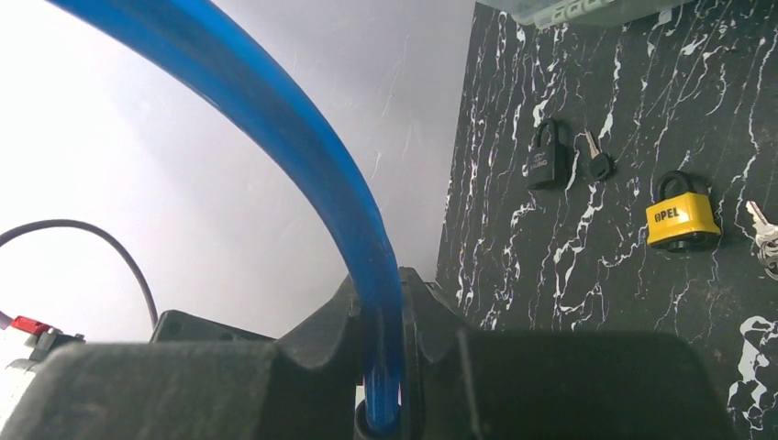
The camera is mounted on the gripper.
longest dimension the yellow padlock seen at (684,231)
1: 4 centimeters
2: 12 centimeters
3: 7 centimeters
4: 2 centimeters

3: 7 centimeters

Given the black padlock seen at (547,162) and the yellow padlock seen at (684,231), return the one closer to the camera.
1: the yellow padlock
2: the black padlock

1: the yellow padlock

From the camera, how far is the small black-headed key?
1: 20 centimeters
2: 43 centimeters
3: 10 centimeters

2: 43 centimeters

